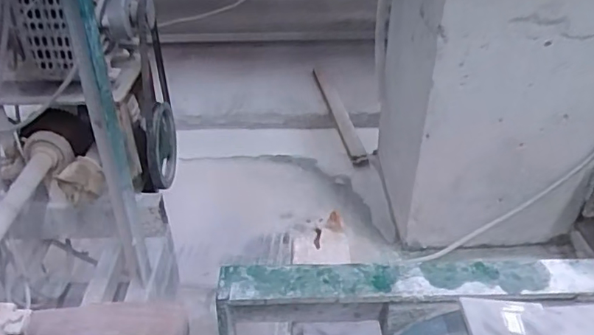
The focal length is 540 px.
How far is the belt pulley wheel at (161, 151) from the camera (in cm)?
136.0
